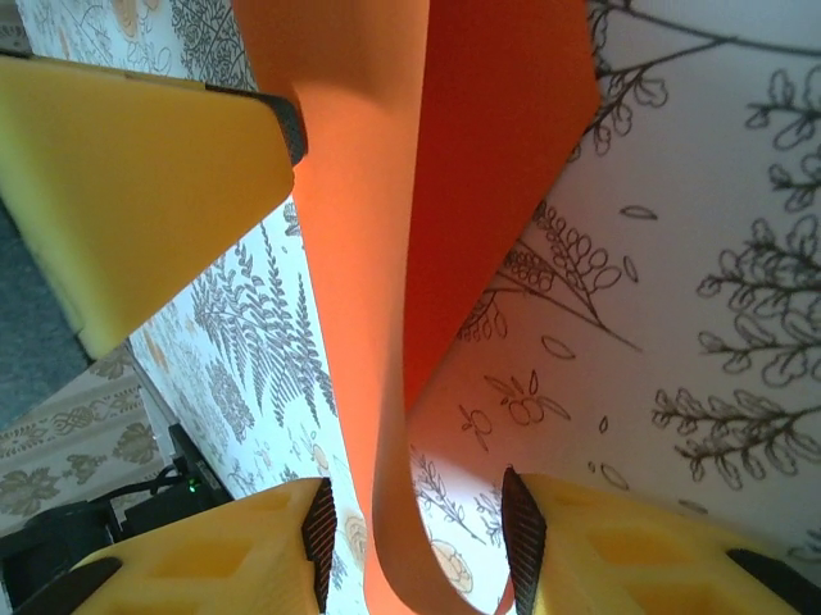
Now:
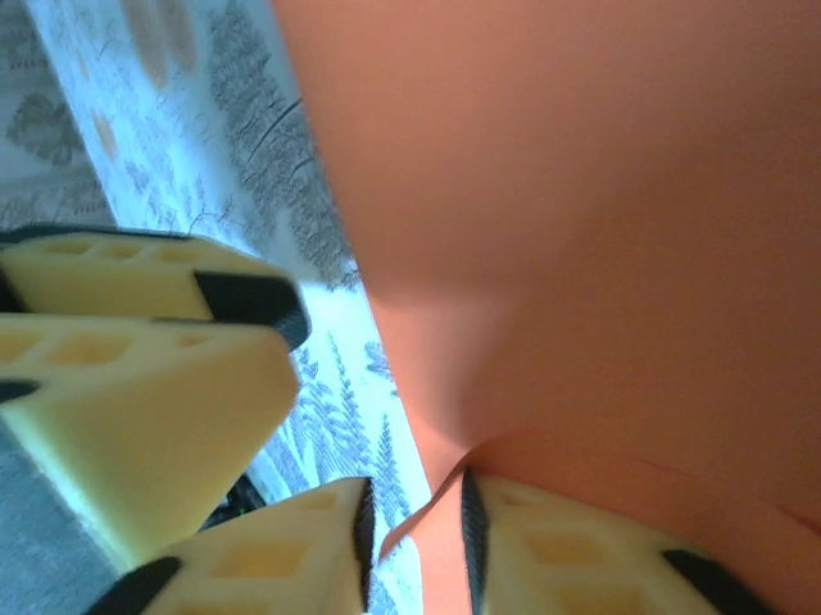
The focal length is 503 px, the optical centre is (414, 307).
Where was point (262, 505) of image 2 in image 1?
[214, 481]
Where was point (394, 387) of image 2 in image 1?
[304, 240]
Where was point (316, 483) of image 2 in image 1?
[254, 403]
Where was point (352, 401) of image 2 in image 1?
[277, 280]
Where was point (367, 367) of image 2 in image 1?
[286, 233]
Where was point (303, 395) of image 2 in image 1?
[242, 303]
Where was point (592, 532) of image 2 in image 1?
on the gripper
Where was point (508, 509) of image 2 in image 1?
on the gripper
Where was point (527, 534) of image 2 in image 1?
on the gripper
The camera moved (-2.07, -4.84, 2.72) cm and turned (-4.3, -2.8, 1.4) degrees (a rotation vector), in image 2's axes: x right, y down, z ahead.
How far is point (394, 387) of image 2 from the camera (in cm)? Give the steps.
Match in image 1: (304, 240)
Lens distortion: small
Without the rotation = (304, 240) rotated by (4.3, 2.8, -1.4) degrees = (326, 204)
Parallax in y = 204 − 387 = -183 px
Pixels from centre = 204 − 307 = -103 px
Depth = (focal length × move down − pixels from centre × move ahead) / parallax = (503 × (-4.84) − (-103) × 2.72) / (-183) = (-2434.52 − (-280.16)) / (-183) = -2154.36 / (-183) = 11.8 cm
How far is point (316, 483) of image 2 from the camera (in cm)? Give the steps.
Match in image 1: (254, 403)
Lens distortion: small
Without the rotation = (254, 403) rotated by (4.3, 2.8, -1.4) degrees = (284, 367)
Parallax in y = 367 − 483 = -116 px
Pixels from centre = 367 − 307 = 60 px
Depth = (focal length × move down − pixels from centre × move ahead) / parallax = (503 × (-4.84) − 60 × 2.72) / (-116) = (-2434.52 − 163.2) / (-116) = -2597.72 / (-116) = 22.4 cm
